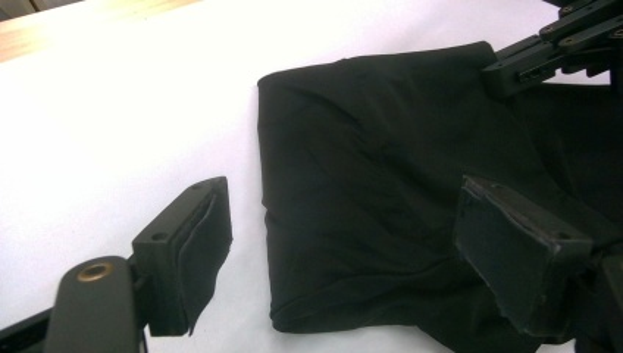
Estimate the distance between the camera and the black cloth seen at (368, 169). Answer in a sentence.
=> It's about 21 centimeters away.
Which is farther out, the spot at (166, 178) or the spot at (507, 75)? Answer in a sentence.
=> The spot at (507, 75) is the farther one.
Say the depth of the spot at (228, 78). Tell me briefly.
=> 25 centimeters.
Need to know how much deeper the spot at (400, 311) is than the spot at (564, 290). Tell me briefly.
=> Roughly 10 centimeters.
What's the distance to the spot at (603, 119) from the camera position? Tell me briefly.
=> Depth: 25 centimeters.
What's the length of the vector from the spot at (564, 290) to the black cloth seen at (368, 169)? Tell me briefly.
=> Around 15 centimeters, point to point.
